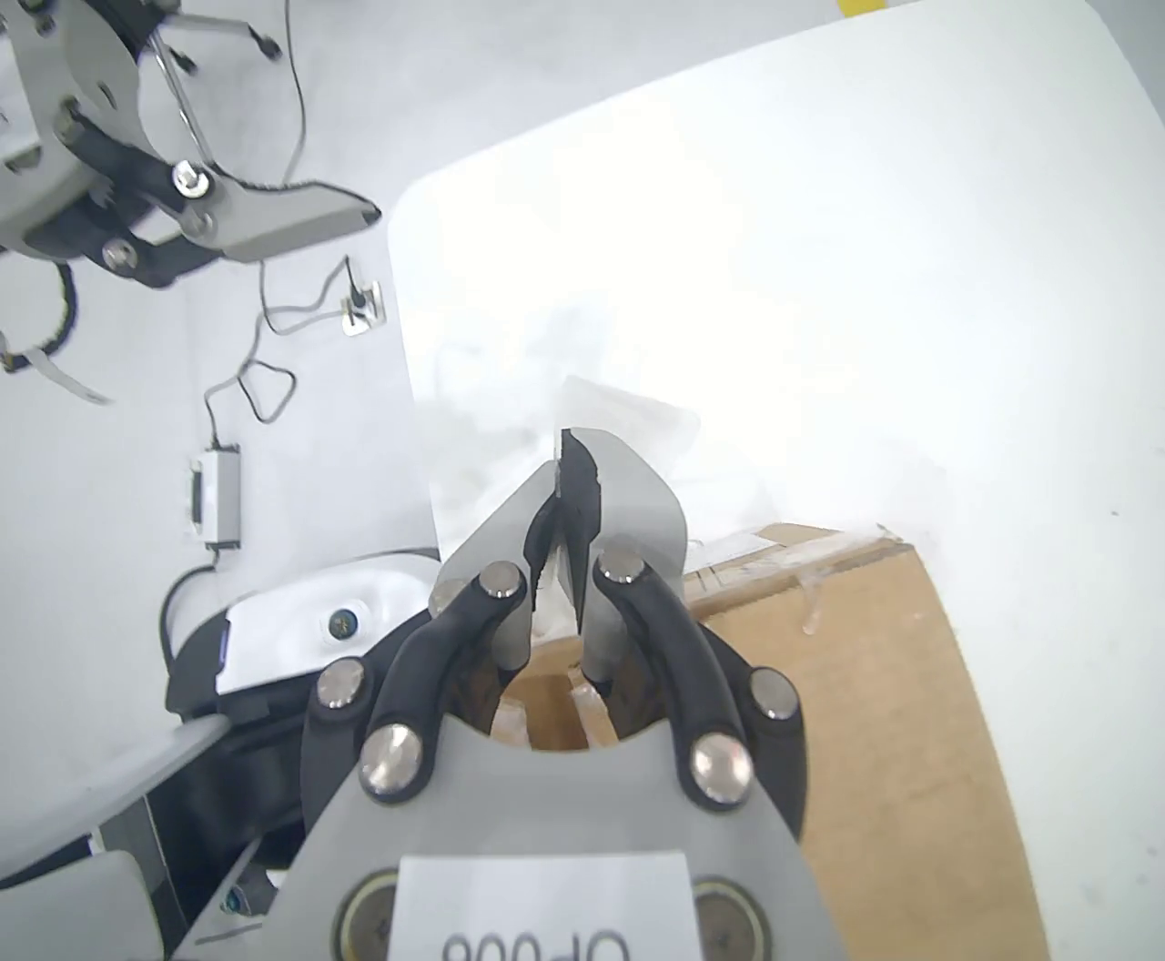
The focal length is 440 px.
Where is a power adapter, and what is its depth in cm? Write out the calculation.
Pixel: (218, 501)
Edge pixels: (215, 552), (216, 447)
Apparent size = √((216 - 215)² + (552 - 447)²) = 105 px
Real size ≈ 27.6 cm
Depth = focal length × real size / apparent size = 440 × 27.6 / 105 = 115.7 cm
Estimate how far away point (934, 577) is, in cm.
25.7
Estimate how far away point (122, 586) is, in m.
1.265
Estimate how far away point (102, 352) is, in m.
1.353
